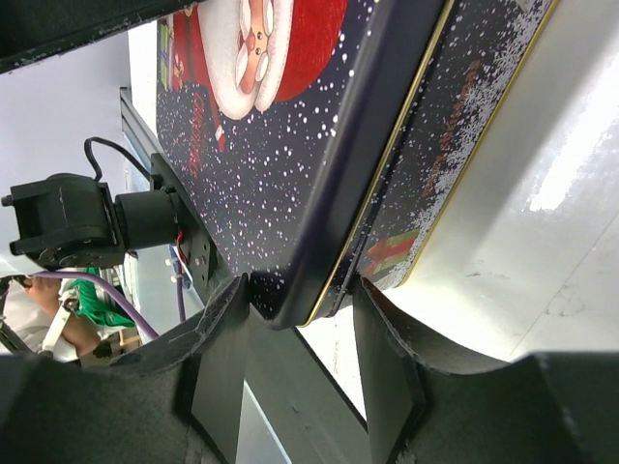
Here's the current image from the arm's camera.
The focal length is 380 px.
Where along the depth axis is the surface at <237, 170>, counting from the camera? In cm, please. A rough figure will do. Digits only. 14
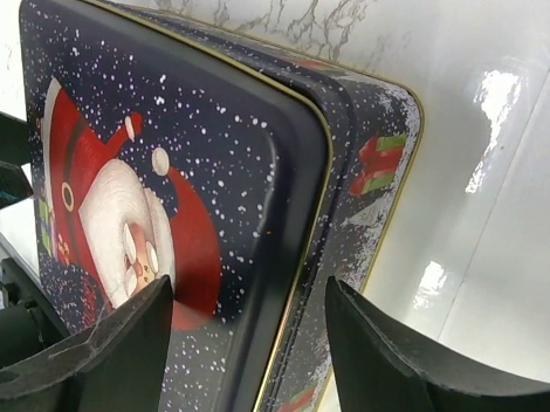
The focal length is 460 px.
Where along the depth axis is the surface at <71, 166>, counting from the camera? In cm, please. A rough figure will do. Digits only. 19
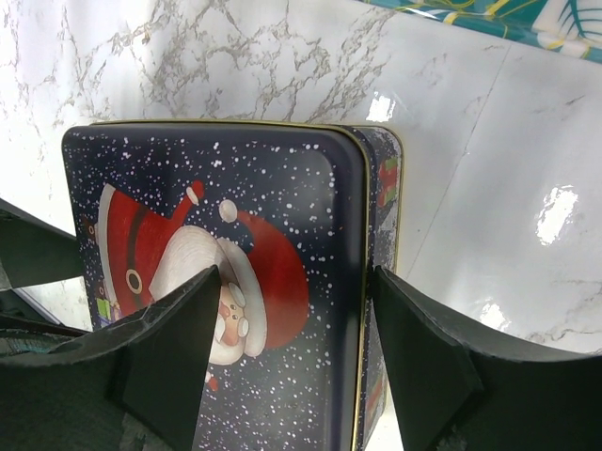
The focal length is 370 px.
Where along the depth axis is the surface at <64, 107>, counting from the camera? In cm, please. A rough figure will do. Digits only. 29
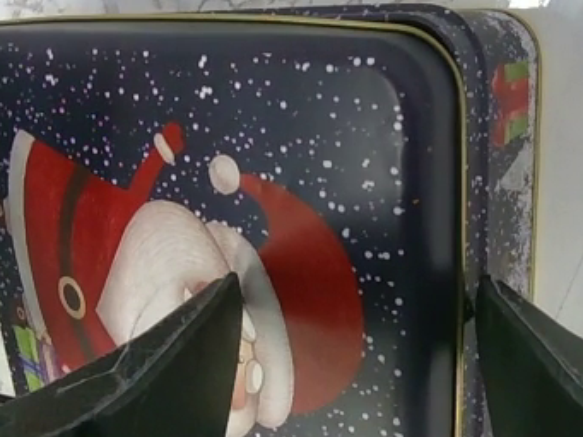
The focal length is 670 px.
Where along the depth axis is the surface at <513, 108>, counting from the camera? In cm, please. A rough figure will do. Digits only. 15
